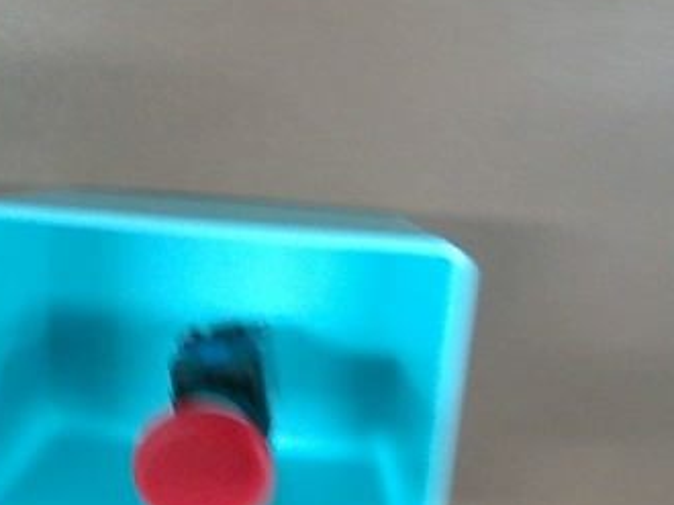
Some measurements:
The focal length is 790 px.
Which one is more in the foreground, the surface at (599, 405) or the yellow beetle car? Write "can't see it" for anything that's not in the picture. can't see it
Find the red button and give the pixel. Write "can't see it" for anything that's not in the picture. (201, 473)
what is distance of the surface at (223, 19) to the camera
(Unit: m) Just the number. 0.262
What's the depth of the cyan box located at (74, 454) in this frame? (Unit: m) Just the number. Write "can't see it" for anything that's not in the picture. 0.281
